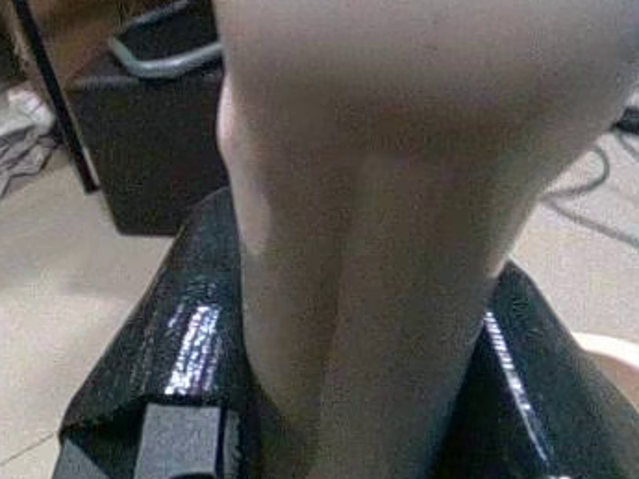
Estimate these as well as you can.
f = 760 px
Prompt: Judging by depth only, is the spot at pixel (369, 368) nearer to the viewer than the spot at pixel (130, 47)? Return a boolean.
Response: True

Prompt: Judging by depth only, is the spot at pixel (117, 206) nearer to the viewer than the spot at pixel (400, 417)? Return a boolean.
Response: False

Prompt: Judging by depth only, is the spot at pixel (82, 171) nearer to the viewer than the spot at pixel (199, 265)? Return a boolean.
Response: False

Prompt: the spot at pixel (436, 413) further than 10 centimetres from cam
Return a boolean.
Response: False

